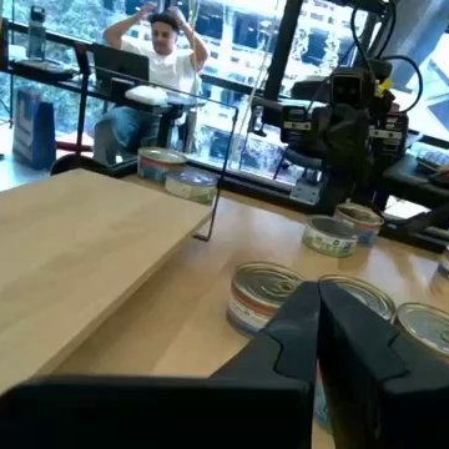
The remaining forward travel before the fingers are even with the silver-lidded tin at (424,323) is 0.23 m.
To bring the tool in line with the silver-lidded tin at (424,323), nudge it right.
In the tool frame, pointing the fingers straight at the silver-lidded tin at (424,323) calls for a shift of 0.13 m right and 0.16 m down.
